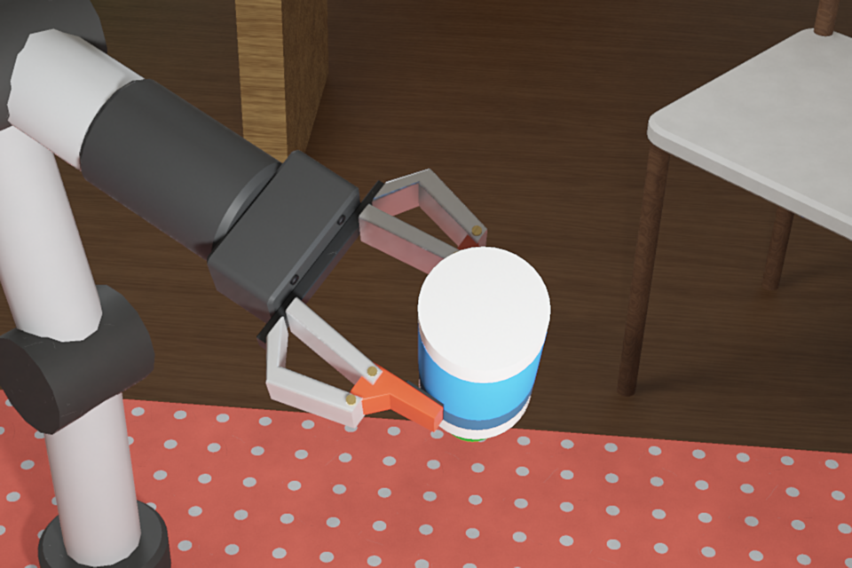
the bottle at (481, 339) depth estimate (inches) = 21.3
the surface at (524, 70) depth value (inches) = 115.1
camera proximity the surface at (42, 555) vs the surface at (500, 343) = surface at (500, 343)
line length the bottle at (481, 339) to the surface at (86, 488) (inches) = 17.8
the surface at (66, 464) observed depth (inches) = 35.4
